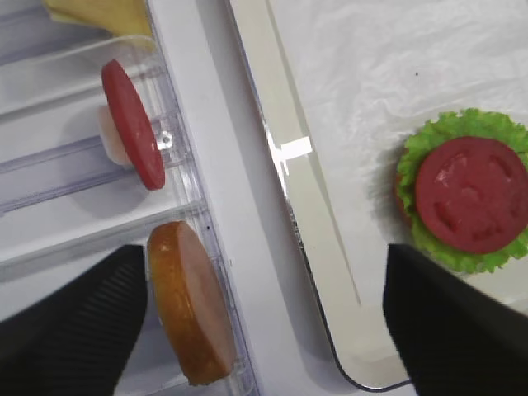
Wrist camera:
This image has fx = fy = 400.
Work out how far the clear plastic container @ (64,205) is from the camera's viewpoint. 300 mm
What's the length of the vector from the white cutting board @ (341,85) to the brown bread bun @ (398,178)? 84 mm
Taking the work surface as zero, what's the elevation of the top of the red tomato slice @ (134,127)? 85 mm
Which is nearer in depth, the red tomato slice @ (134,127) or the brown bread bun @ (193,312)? the brown bread bun
